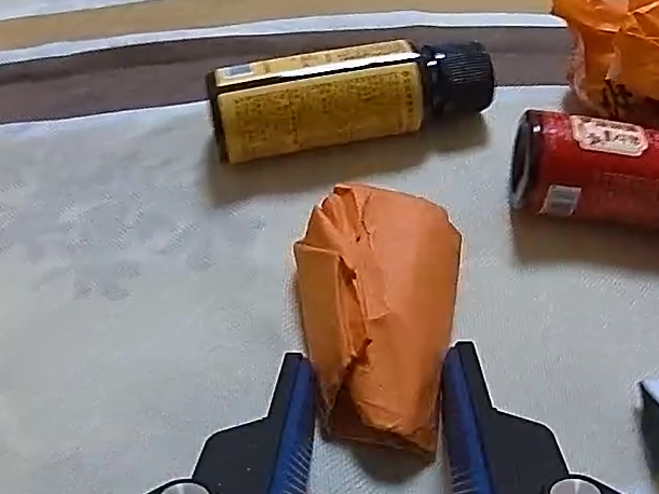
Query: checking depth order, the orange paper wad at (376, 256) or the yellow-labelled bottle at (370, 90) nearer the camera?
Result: The orange paper wad.
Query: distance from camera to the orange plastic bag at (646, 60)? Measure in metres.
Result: 0.143 metres.
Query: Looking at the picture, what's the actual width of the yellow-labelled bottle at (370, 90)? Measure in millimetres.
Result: 23 millimetres.
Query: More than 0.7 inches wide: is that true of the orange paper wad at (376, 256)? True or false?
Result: True.
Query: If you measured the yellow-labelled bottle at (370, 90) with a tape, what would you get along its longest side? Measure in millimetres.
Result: 70 millimetres.
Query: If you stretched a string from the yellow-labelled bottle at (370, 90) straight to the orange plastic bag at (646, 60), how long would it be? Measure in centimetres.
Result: 6.6 centimetres.
